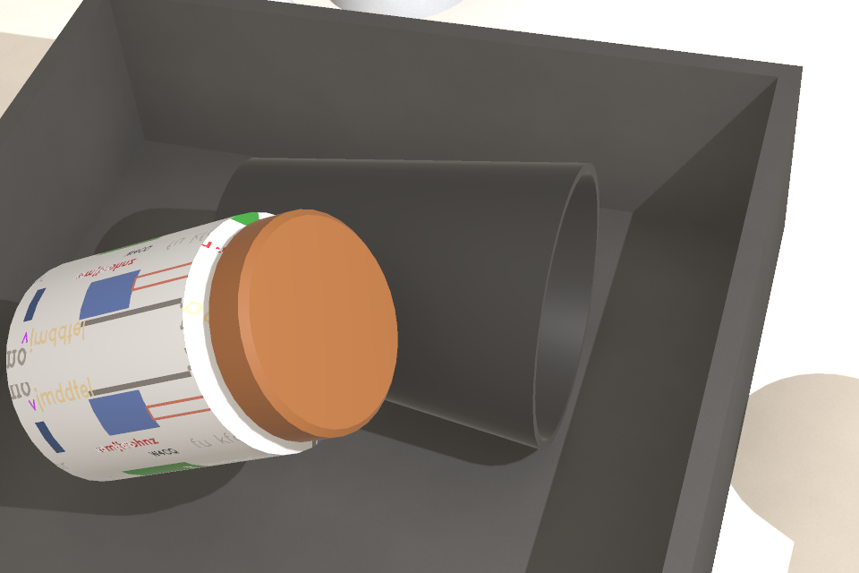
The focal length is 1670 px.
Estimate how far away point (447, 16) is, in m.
0.72
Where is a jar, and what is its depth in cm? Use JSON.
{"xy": [204, 347], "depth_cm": 44.2}
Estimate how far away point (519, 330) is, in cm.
48.6
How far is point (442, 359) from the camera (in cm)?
50.0
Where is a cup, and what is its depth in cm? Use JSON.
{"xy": [463, 274], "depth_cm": 49.3}
